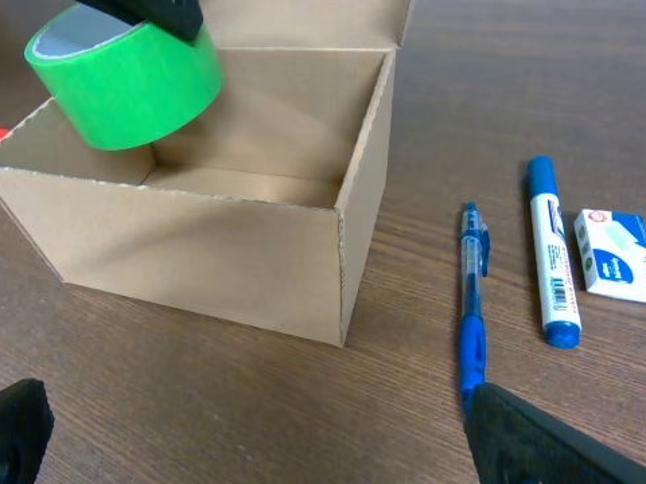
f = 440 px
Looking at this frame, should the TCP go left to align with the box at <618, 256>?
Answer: no
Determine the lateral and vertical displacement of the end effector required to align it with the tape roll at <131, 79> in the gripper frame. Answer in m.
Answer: left by 0.061m / up by 0.055m
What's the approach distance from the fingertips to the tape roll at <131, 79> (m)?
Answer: 0.145m
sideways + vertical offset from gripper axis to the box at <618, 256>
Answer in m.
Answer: right by 0.189m / down by 0.031m
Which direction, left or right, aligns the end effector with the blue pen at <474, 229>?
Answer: right
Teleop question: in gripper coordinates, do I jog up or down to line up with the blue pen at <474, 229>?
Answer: down
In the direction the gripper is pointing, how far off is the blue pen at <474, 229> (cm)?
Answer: 17.3cm
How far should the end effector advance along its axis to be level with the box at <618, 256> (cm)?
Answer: 13.5cm
